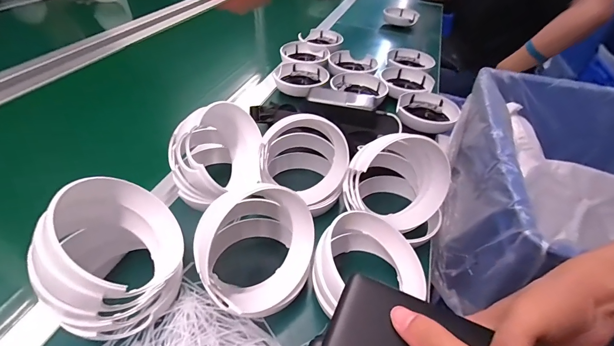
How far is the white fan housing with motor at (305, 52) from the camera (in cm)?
76.9
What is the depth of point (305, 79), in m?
0.67
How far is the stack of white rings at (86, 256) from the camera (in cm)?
30.6
